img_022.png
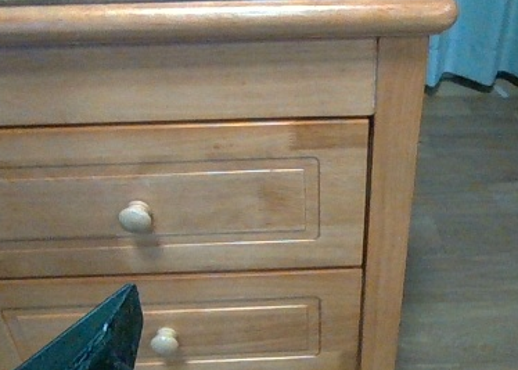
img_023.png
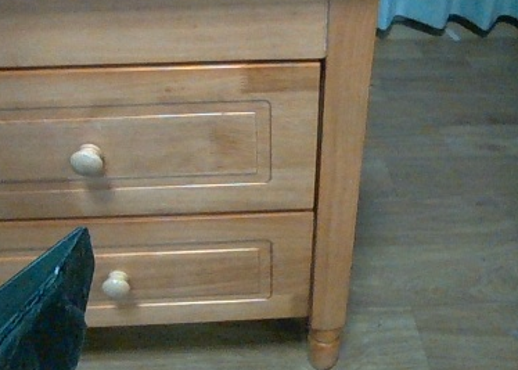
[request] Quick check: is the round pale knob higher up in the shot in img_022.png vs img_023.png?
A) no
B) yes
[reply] A
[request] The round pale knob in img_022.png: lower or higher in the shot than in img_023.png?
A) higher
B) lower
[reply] B
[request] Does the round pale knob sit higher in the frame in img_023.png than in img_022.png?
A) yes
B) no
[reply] A
